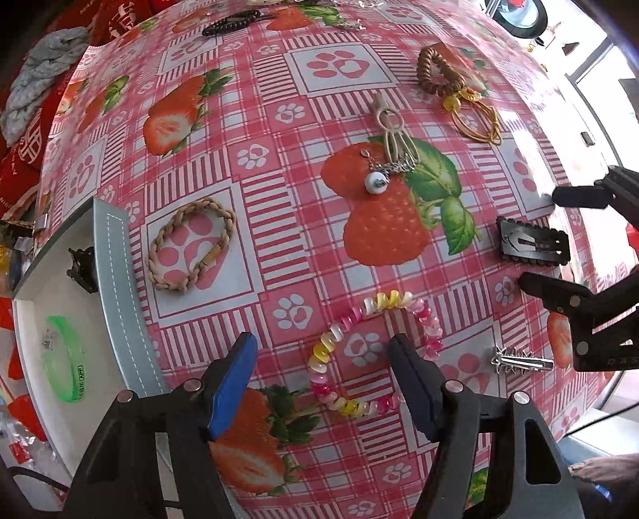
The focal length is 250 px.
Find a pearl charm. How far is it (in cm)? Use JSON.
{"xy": [376, 182], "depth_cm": 12.1}
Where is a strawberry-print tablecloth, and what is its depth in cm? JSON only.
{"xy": [344, 68], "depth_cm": 14.1}
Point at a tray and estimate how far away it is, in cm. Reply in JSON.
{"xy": [116, 272], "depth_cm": 10.6}
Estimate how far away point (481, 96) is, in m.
0.139
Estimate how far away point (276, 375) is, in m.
0.120
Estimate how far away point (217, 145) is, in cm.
13.3
